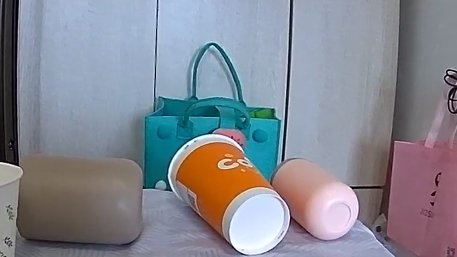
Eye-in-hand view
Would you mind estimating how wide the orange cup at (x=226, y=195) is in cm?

7 cm.

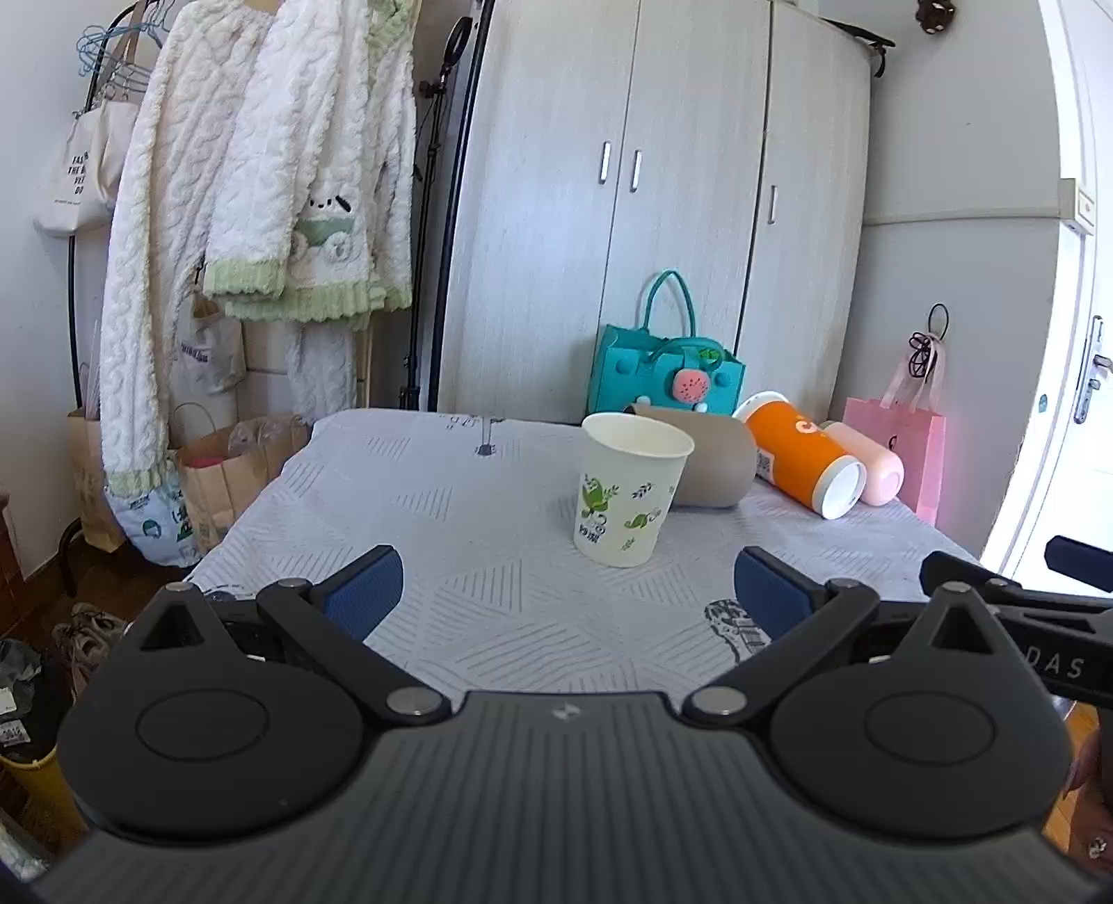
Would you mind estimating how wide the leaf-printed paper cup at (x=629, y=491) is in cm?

6 cm.

